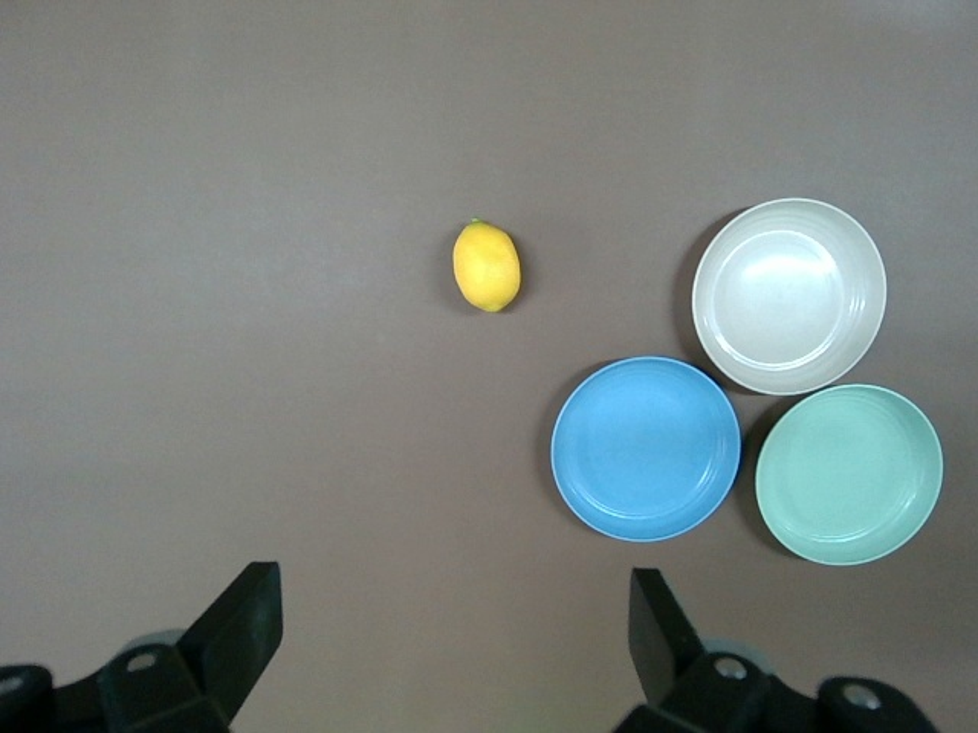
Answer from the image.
1. Operator question: how far should I jog the arm left/right and up/down to center on the lemon at (483, 258)?
Right by 0 mm / up by 134 mm.
2. fingertips to the lemon at (483, 258), forward component along the tool axis only?
405 mm.
